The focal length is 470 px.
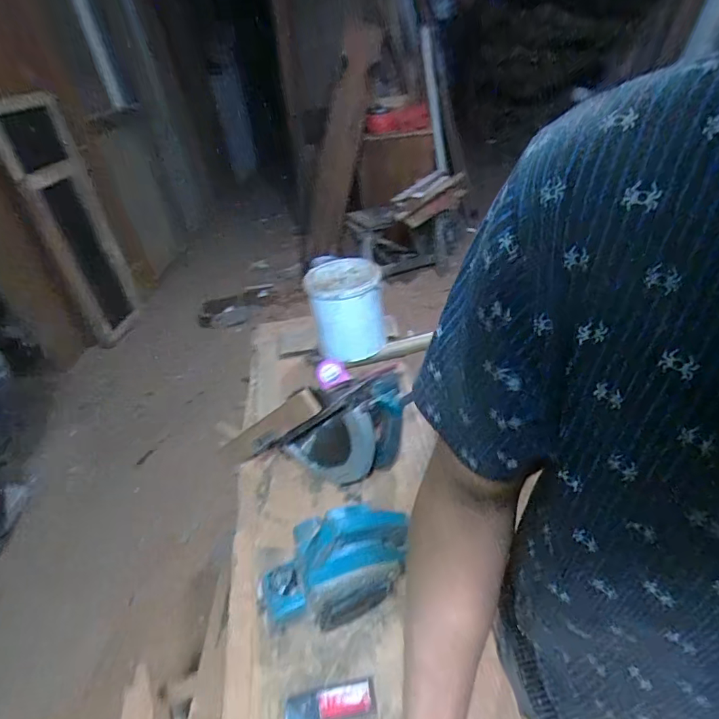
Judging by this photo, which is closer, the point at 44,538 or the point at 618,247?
the point at 618,247

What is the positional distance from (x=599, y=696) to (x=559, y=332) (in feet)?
0.895

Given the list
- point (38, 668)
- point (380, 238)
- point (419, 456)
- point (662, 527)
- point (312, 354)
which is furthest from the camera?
point (380, 238)

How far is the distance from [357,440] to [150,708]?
652 millimetres

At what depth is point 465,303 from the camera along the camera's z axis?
0.977 feet

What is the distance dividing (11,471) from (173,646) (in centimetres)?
101.0

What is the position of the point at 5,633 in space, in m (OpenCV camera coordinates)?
(-1.246, 0.966, 1.650)

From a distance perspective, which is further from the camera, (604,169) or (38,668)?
(38,668)

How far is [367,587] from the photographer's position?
71.5 centimetres

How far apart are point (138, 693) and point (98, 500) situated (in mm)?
1394

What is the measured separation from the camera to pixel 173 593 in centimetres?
183.2

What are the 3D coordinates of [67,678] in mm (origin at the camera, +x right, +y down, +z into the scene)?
(-994, 1087, 1595)

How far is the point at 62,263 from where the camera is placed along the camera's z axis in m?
2.293

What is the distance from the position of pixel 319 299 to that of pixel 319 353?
7.02 inches

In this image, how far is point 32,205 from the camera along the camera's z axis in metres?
2.110

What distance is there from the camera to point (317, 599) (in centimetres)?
68.6

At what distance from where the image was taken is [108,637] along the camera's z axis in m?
1.719

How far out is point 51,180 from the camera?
6.871 ft

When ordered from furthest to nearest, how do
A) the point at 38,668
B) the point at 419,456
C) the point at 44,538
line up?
the point at 44,538, the point at 38,668, the point at 419,456

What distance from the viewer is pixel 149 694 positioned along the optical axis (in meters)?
0.915

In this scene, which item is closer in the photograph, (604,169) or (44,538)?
(604,169)

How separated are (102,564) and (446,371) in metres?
2.161

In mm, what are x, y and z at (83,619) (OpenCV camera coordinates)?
(-1013, 956, 1722)
